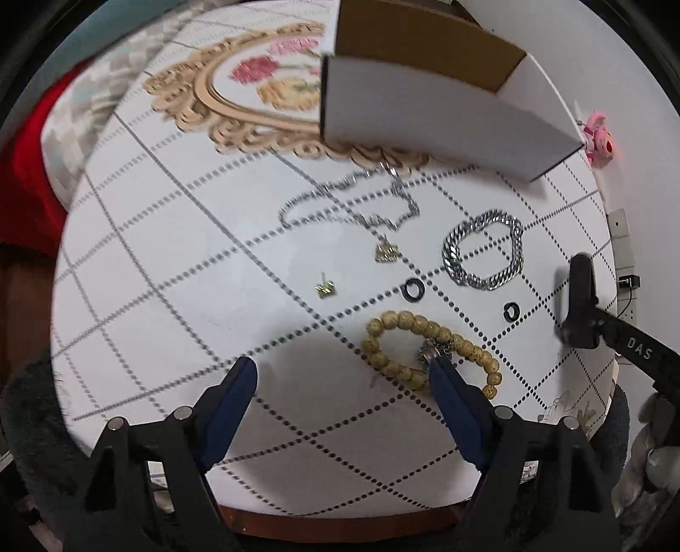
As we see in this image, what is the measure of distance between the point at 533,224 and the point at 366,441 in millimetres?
201

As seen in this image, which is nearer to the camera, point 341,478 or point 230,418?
point 230,418

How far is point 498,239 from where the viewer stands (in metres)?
0.16

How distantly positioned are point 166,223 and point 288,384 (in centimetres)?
12.8

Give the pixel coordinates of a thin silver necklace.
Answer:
(344, 204)

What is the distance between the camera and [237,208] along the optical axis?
0.473 ft

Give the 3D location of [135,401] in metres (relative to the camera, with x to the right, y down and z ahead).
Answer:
(-0.138, 0.076, 0.122)

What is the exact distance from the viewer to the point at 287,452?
0.13 meters

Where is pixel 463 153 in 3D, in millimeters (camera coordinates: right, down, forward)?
(87, -96, 153)

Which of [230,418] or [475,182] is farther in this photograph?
[475,182]

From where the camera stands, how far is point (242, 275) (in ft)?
0.46

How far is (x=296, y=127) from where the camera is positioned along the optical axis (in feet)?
0.51

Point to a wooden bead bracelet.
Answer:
(429, 353)

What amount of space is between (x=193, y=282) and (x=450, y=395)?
144 mm

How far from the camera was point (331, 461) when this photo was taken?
0.13 metres

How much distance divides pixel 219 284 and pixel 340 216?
0.08 meters

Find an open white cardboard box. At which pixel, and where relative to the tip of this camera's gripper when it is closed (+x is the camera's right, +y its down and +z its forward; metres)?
(442, 106), offset (0.056, -0.136, -0.018)

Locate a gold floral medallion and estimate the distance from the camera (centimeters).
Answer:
(259, 85), 15.8 centimeters

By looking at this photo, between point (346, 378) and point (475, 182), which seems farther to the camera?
point (475, 182)

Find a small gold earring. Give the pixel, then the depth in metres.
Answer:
(326, 290), 0.143 metres

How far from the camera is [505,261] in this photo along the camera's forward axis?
157mm

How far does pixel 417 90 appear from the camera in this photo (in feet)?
0.34

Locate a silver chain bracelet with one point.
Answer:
(483, 251)
